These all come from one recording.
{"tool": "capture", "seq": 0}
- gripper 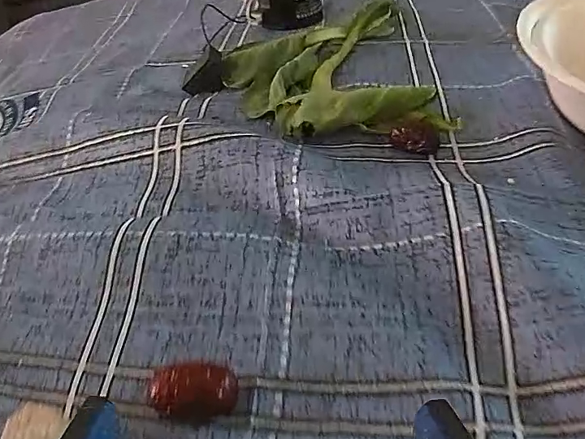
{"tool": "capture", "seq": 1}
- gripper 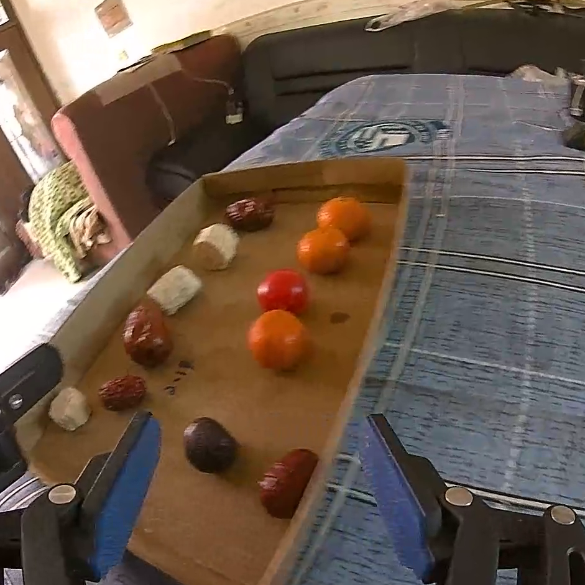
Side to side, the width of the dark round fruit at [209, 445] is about 28 mm.
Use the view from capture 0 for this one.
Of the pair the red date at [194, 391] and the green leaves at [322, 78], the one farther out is the green leaves.
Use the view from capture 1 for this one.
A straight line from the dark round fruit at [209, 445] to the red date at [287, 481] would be 41 mm long.
